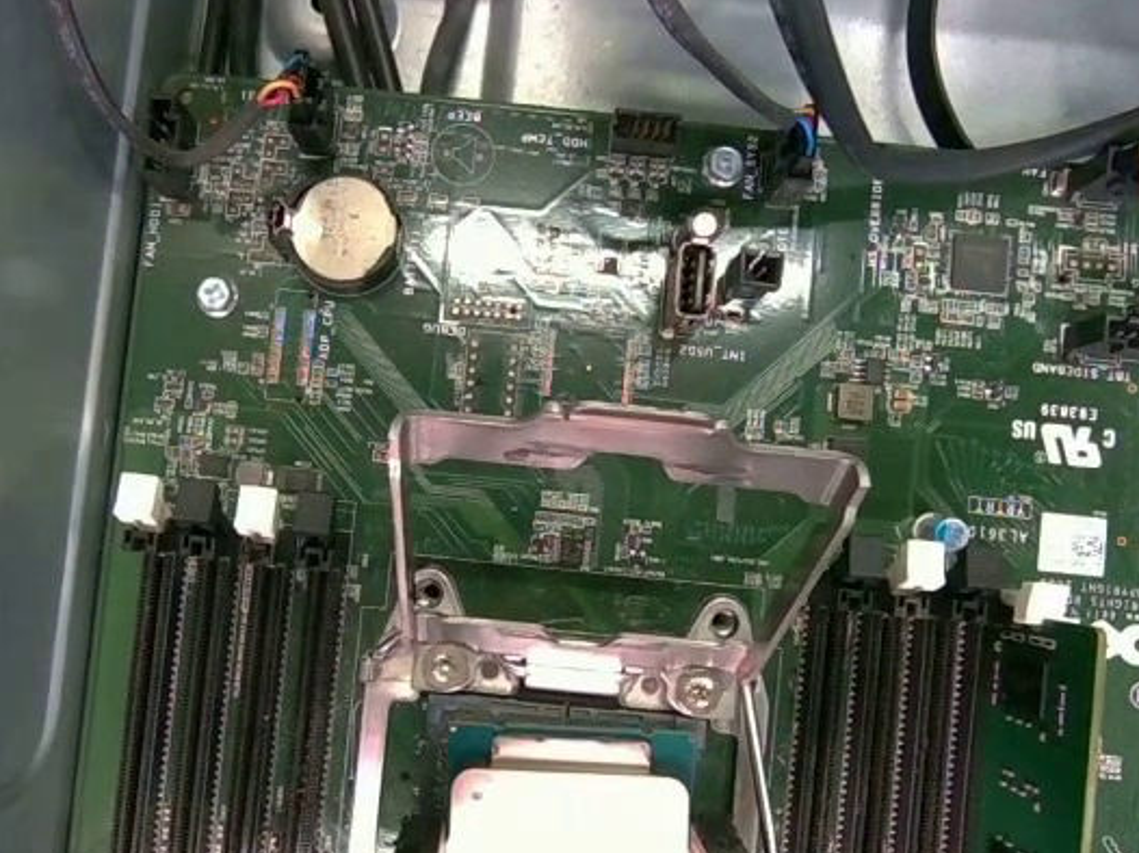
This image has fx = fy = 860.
**Moving the small square chip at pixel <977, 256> toward the motherboard at pixel <986, 691>: up or down, as seen in the picture?**
down

**Should the small square chip be slid right or left to be centred horizontally, assuming the camera doesn't move?**
left

**Please say which way the motherboard at pixel <986, 691> must be moved horizontally for it to be centred in this photo.**
left

